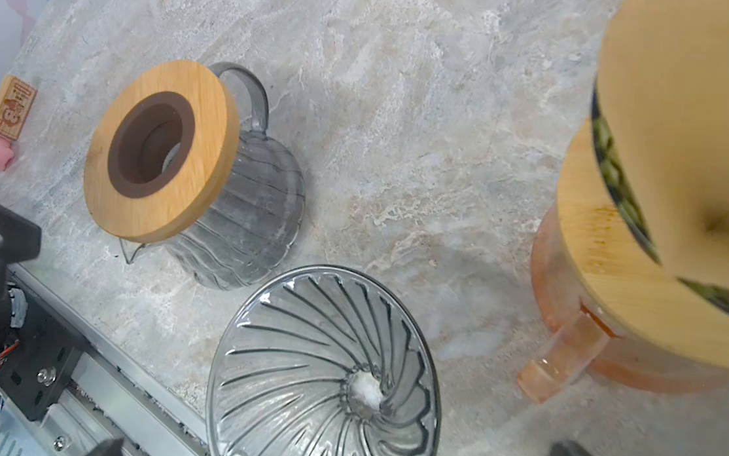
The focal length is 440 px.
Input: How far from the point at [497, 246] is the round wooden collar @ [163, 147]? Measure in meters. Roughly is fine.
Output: 0.20 m
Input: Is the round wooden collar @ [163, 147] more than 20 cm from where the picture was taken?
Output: yes
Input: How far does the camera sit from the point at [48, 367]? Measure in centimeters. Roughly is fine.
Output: 35 cm
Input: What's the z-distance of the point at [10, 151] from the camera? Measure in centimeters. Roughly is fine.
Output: 46 cm
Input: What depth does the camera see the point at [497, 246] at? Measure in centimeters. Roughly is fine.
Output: 27 cm
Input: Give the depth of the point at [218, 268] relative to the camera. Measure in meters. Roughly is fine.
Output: 0.28 m
